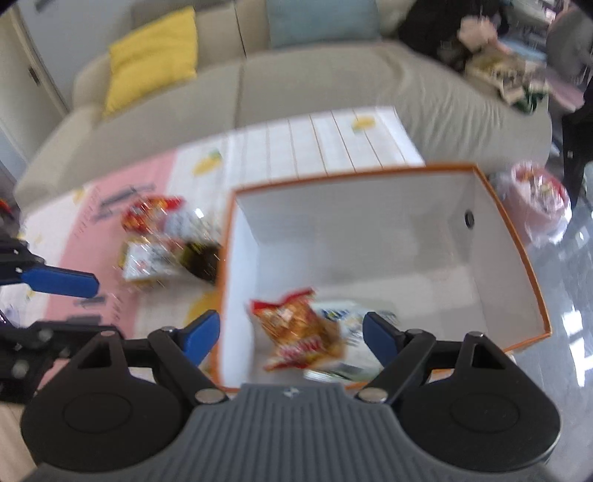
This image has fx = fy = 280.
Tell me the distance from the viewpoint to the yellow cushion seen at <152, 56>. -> roughly 79 centimeters
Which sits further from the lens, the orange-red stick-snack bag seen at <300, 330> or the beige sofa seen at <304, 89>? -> the beige sofa
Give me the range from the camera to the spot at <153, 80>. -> roughly 80 centimeters
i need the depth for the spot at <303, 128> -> roughly 54 centimeters
